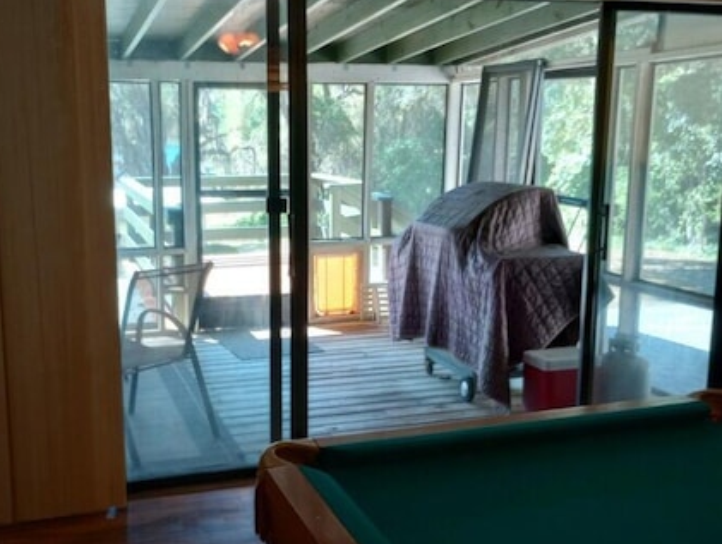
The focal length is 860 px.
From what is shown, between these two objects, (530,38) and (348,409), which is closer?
(348,409)

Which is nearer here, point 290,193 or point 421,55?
point 290,193

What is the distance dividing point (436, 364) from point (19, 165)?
10.7 ft

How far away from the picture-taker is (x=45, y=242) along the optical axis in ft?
10.2

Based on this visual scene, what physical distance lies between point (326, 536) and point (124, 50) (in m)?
2.43

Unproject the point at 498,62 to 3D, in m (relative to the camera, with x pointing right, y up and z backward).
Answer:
(1.07, 1.64, -6.80)

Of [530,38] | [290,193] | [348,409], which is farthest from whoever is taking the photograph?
[530,38]

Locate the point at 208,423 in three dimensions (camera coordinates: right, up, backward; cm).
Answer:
(-67, -66, -374)

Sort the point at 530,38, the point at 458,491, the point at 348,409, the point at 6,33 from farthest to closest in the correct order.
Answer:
the point at 530,38 → the point at 348,409 → the point at 6,33 → the point at 458,491

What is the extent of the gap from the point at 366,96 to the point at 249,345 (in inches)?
148

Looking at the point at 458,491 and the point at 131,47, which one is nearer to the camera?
the point at 458,491

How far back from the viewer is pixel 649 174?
4.19 m

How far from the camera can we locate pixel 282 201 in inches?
140

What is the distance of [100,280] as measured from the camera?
3.21m

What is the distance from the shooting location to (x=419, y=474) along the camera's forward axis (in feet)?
5.83

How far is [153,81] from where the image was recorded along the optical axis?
3347mm

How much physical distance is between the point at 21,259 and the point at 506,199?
289 centimetres

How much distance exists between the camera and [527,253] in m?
4.78

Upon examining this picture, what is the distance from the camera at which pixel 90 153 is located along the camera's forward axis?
123 inches

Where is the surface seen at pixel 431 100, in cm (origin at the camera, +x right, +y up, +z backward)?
(60, 146, -737)

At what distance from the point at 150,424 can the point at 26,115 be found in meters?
1.38

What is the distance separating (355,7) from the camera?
5.32 metres

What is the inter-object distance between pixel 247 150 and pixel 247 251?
0.42 metres
